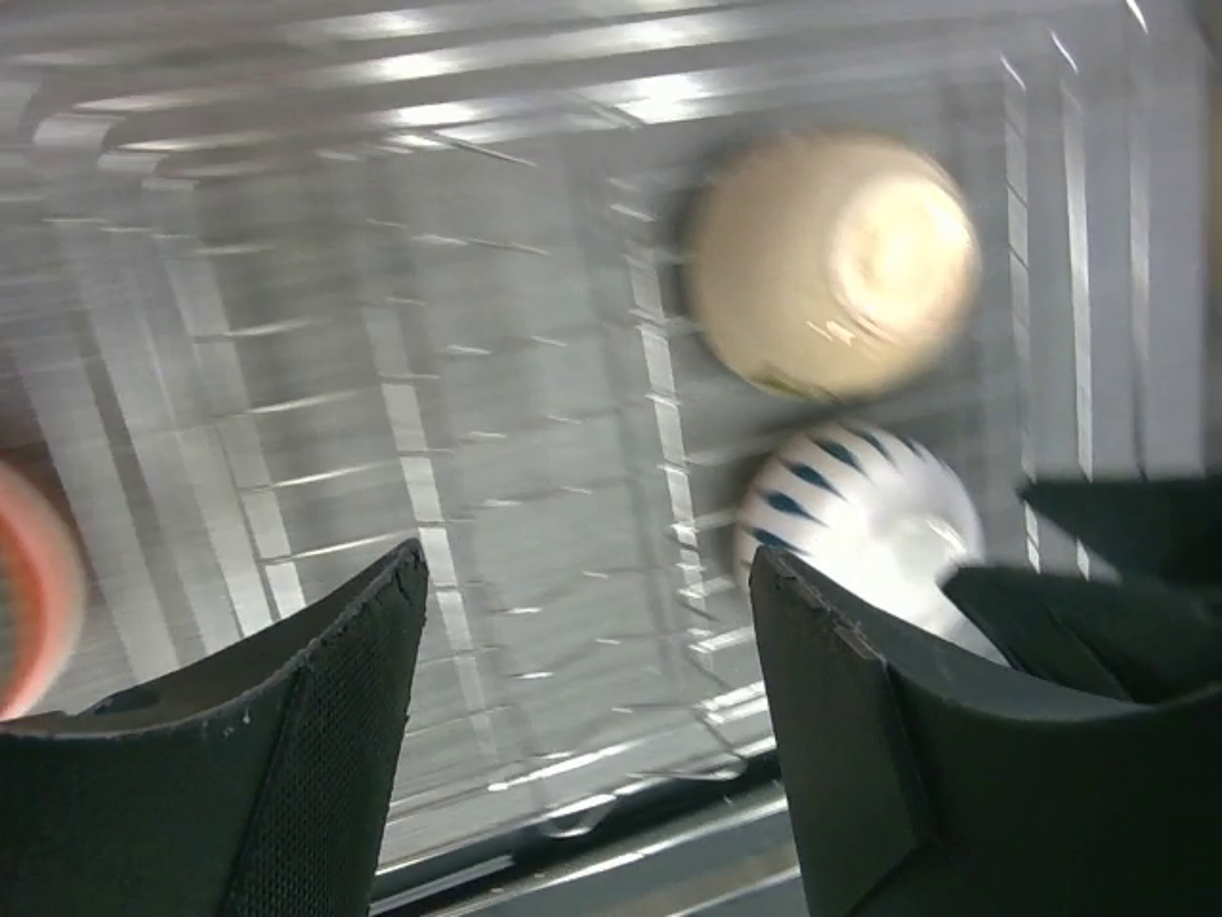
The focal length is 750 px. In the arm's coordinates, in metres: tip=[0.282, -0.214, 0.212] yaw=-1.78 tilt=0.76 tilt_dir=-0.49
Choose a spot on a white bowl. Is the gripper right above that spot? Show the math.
White bowl: pixel (854, 497)
Where the gripper would land: (488, 437)
Offset right in the image ≈ 0.141 m
Offset up in the image ≈ -0.021 m
Image right, in the arm's axes = (cos(yaw), sin(yaw)) = (cos(-1.78), sin(-1.78)) = (-0.208, -0.978)
Image up, in the arm's axes = (-sin(yaw), cos(yaw)) = (0.978, -0.208)
Move = offset right × image right + offset up × image up = 0.141 × (-0.208, -0.978) + (-0.021) × (0.978, -0.208) = (-0.050, -0.134) m
Goal = tip + move = (0.282, -0.214) + (-0.050, -0.134) = (0.232, -0.348) m
Length of the move = √((-0.050)² + (-0.134)²) = 0.143 m
Lined up (within 0.02 m)? 0.143 ≥ 0.02, so no
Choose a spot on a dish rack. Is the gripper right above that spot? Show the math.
Dish rack: pixel (340, 258)
Where the gripper would land: (488, 437)
Offset right in the image ≈ -0.059 m
Offset up in the image ≈ 0.076 m
Image right, in the arm's axes = (cos(yaw), sin(yaw)) = (cos(-1.78), sin(-1.78)) = (-0.208, -0.978)
Image up, in the arm's axes = (-sin(yaw), cos(yaw)) = (0.978, -0.208)
Move = offset right × image right + offset up × image up = -0.059 × (-0.208, -0.978) + 0.076 × (0.978, -0.208) = (0.087, 0.042) m
Goal = tip + move = (0.282, -0.214) + (0.087, 0.042) = (0.369, -0.172) m
Length of the move = √(0.087² + 0.042²) = 0.097 m
Lined up (within 0.02 m)? 0.097 ≥ 0.02, so no
